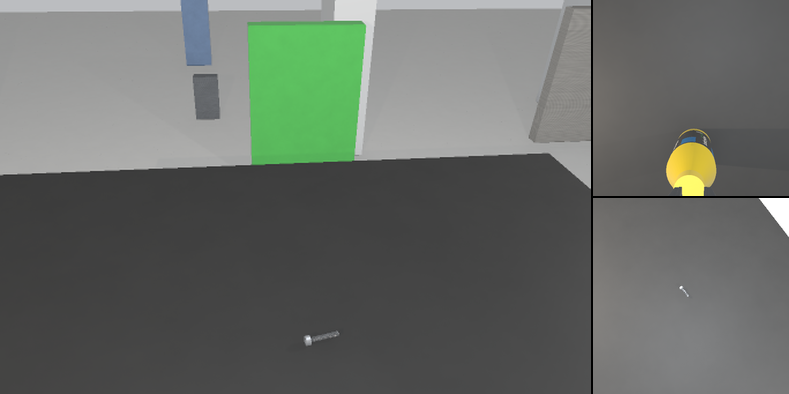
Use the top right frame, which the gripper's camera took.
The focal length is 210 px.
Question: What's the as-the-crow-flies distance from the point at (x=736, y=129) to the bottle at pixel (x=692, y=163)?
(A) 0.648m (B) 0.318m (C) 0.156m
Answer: C

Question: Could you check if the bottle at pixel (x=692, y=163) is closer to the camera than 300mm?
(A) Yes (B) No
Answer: A

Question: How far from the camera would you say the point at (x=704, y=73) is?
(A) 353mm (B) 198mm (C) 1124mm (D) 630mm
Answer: A

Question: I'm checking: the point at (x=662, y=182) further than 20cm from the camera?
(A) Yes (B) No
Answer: A

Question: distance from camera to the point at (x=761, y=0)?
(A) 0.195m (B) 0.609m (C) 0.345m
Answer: C

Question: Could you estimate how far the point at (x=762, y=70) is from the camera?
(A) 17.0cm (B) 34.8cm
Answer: B

